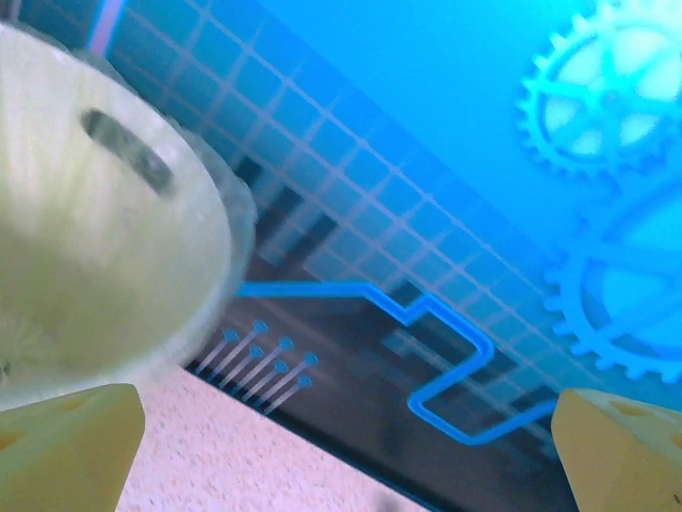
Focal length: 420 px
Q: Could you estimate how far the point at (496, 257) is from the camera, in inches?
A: 15.3 inches
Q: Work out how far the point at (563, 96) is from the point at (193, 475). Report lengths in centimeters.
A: 51.0 centimeters
